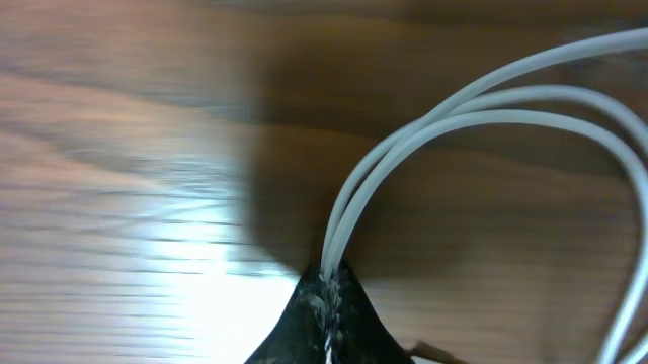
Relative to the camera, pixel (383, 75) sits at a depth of 8cm.
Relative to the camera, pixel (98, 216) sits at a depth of 9cm.
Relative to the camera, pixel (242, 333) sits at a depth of 10cm.
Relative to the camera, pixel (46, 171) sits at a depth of 9cm.
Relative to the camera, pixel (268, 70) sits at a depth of 8cm.
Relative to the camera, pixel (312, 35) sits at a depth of 8cm.
